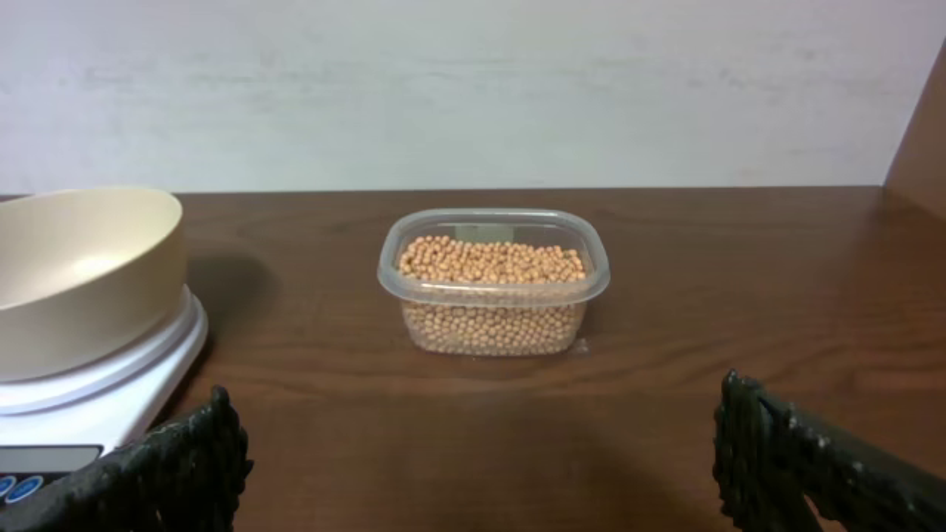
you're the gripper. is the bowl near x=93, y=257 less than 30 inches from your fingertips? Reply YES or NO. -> YES
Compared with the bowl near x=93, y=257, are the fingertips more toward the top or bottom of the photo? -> bottom
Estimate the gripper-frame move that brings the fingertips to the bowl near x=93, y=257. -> left: 11.5 inches, down: 3.0 inches and forward: 10.3 inches
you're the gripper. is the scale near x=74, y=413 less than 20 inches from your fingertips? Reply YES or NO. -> YES
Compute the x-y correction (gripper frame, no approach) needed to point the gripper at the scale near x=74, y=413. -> left: 9.2 inches and down: 4.9 inches
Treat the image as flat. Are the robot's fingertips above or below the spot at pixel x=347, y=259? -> below
